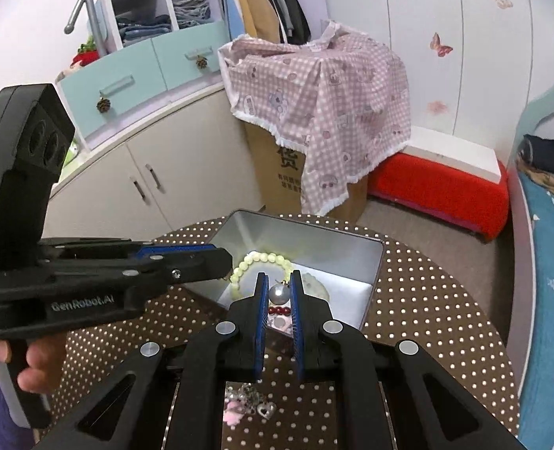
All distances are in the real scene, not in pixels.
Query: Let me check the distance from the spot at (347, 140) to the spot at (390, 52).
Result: 61.3 centimeters
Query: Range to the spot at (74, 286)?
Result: 6.1 centimeters
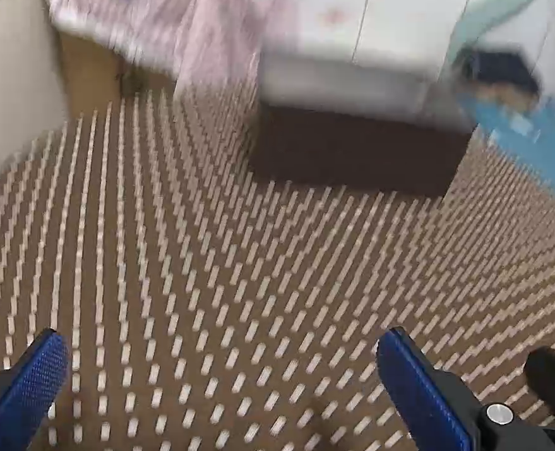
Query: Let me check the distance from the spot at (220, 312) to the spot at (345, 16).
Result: 151.6 centimeters
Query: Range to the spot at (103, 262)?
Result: 19.7 centimeters
